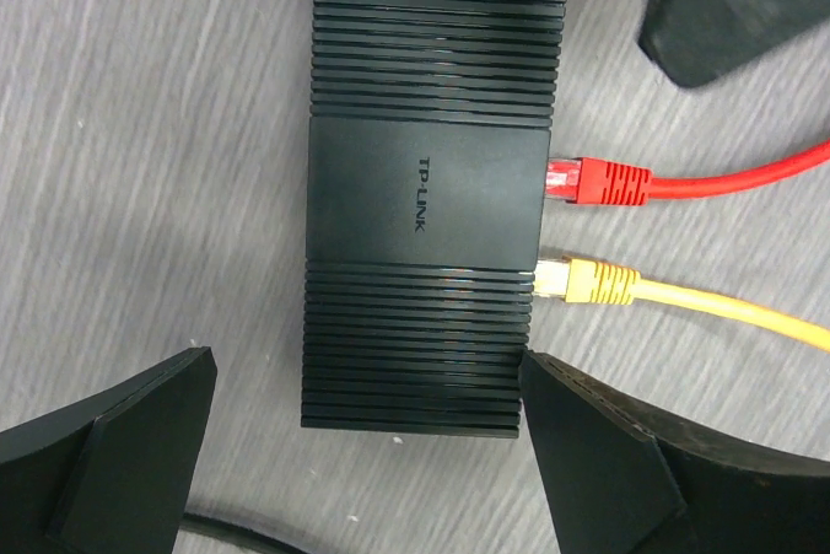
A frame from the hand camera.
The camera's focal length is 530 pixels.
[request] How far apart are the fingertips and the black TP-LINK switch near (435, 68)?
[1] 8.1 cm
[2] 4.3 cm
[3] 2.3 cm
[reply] 1
